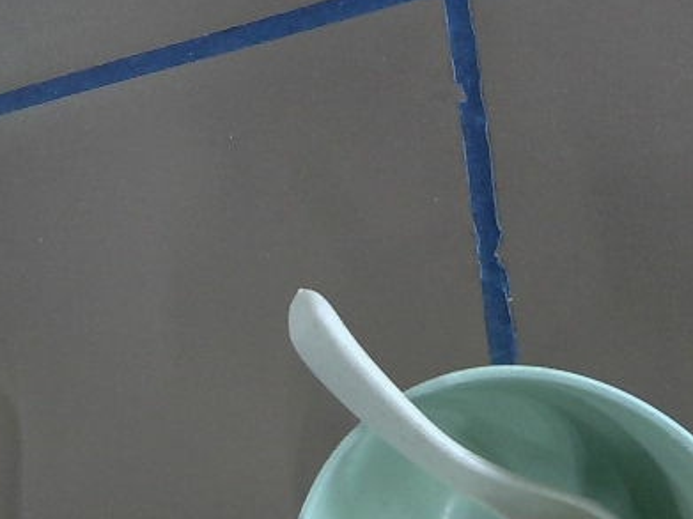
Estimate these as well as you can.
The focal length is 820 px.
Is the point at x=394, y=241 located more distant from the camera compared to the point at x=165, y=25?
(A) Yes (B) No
B
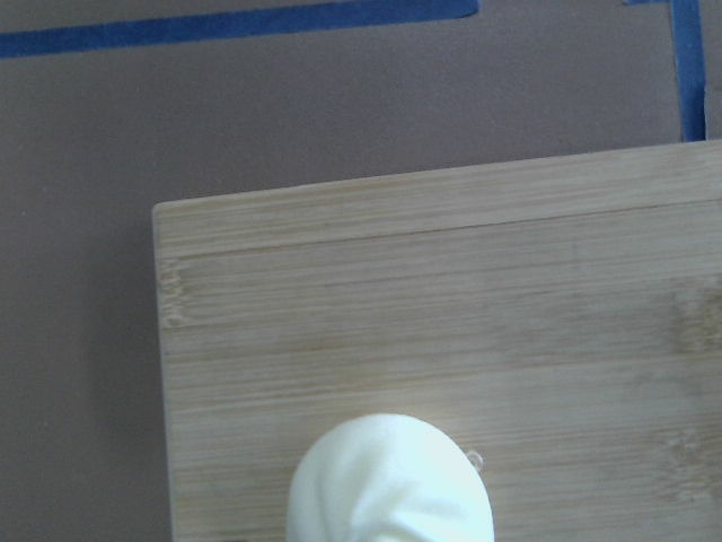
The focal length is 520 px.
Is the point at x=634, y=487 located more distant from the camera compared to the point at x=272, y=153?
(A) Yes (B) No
B
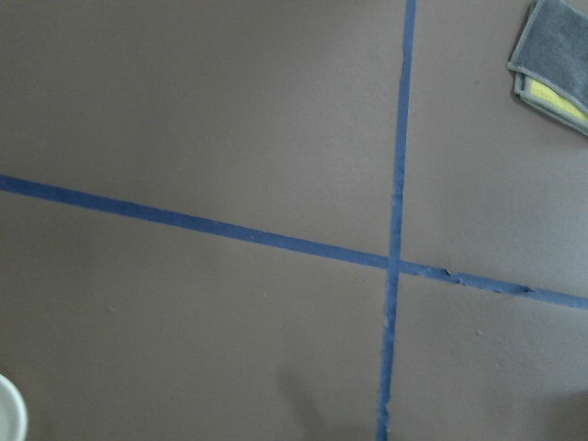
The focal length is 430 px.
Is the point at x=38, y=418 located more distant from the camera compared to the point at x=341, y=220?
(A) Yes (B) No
B
